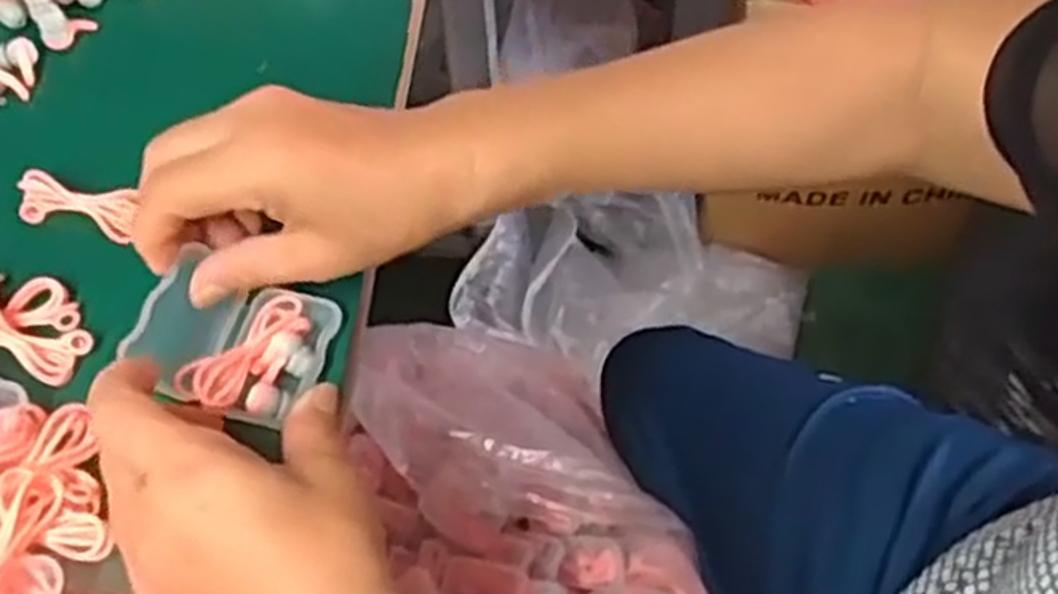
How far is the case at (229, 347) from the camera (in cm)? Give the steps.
Edge pixels: (141, 306), (317, 380)
True size: about 7.2 cm
Size in the image = sqrt((317 - 141)^2 + (380 - 306)^2) = 191 px
Focal length: about 1050 px
Distance = focal length * true size / size in the image = 1050 * 7.2 / 191 = 39.6 cm
